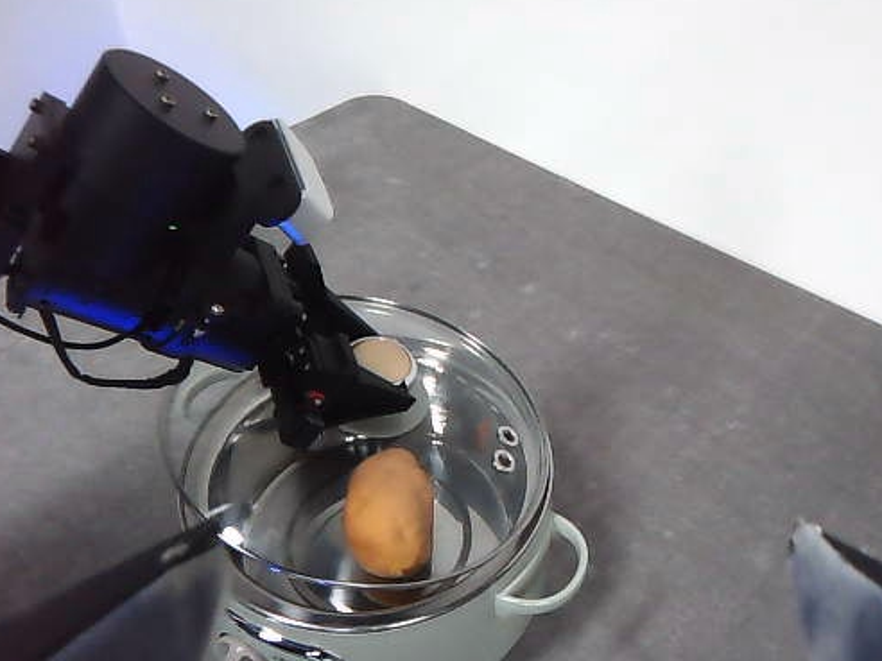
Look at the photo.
1. how far from the potato are the gripper tips right now
A. 204cm
B. 41cm
C. 70cm
D. 119cm
B. 41cm
